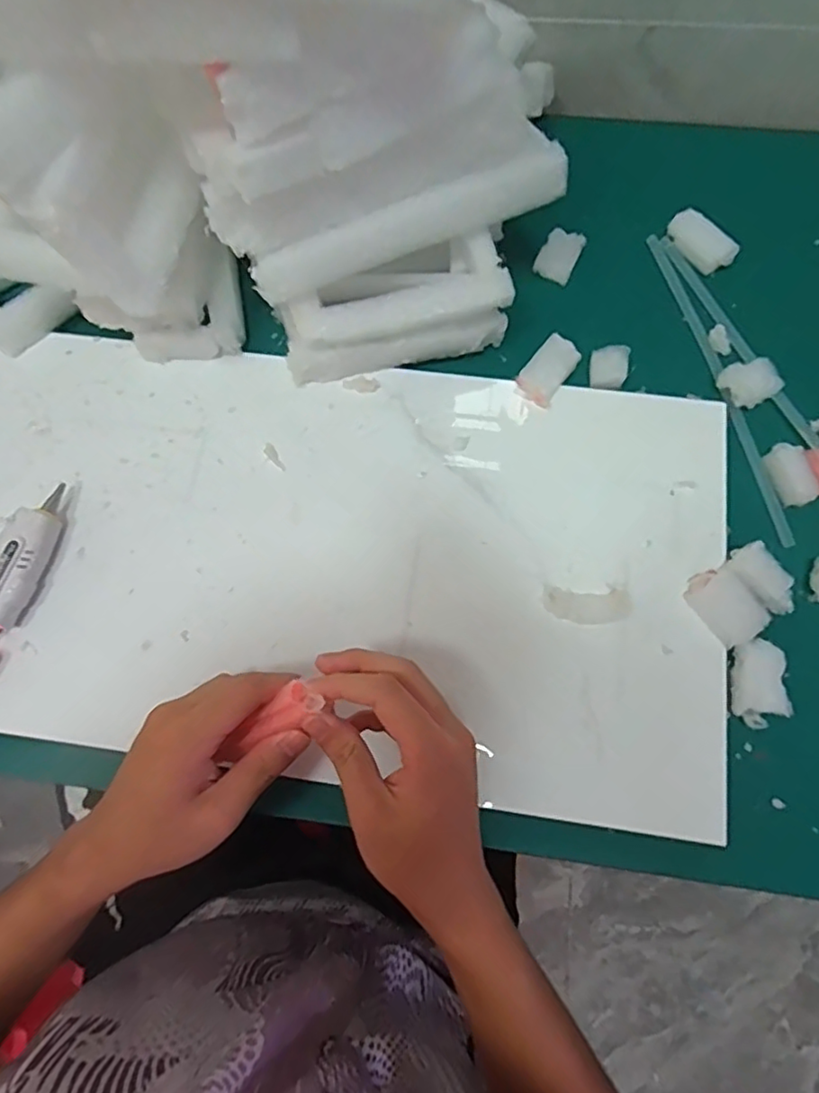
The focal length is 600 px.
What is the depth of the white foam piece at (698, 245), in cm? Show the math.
Endpoints: (674, 215), (728, 266)
Physical size ≈ 5.9 cm
Size in the image = √((728 - 674)² + (266 - 215)²) = 74 px
Depth = focal length × physical size / size in the image = 600 × 5.9 / 74 = 47.8 cm
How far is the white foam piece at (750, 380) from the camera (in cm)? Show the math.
Endpoints: (721, 393), (773, 364)
Physical size ≈ 4.3 cm
Size in the image = √((773 - 721)² + (393 - 364)²) = 60 px
Depth = focal length × physical size / size in the image = 600 × 4.3 / 60 = 43.0 cm
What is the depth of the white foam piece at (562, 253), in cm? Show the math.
Endpoints: (575, 232), (551, 282)
Physical size ≈ 4.5 cm
Size in the image = √((575 - 551)² + (282 - 232)²) = 55 px
Depth = focal length × physical size / size in the image = 600 × 4.5 / 55 = 49.1 cm
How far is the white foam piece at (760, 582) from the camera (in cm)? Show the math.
Endpoints: (735, 549), (792, 611)
Physical size ≈ 5.5 cm
Size in the image = √((792 - 735)² + (611 - 549)²) = 84 px
Depth = focal length × physical size / size in the image = 600 × 5.5 / 84 = 39.3 cm
